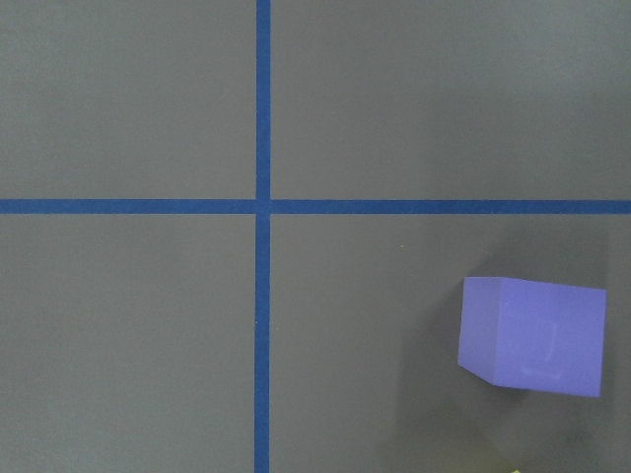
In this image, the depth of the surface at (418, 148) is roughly 32 centimeters.
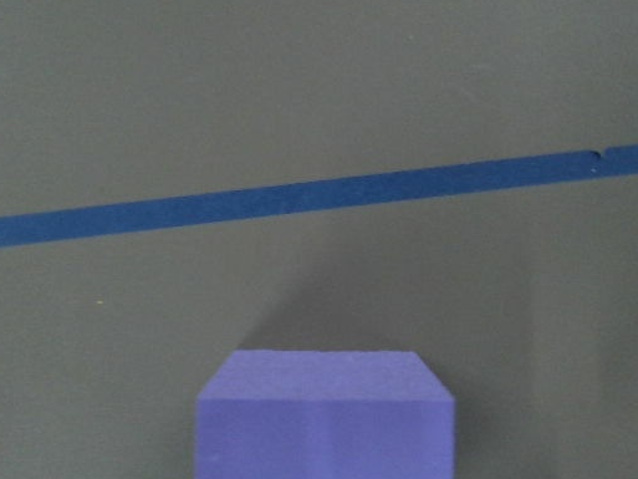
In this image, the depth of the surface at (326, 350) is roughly 20 centimeters.
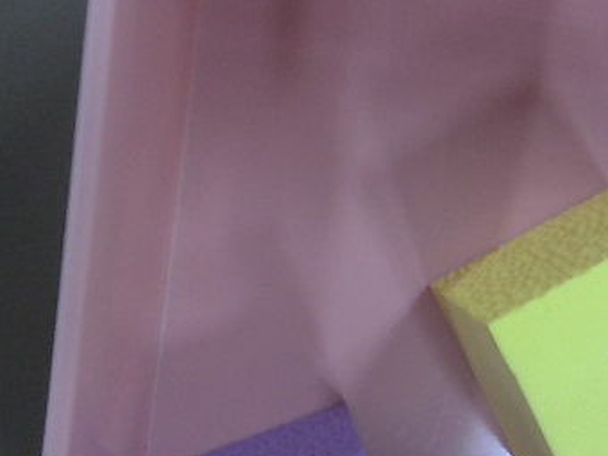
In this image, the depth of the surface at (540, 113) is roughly 24 centimeters.
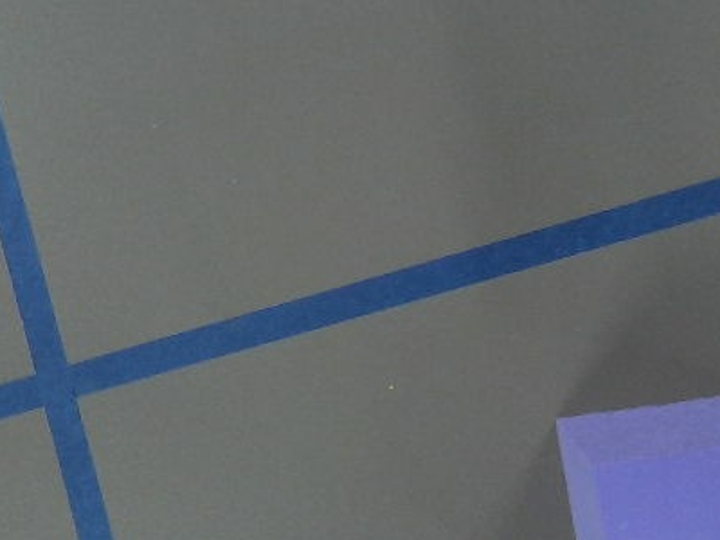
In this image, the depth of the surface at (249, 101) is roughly 25 centimeters.
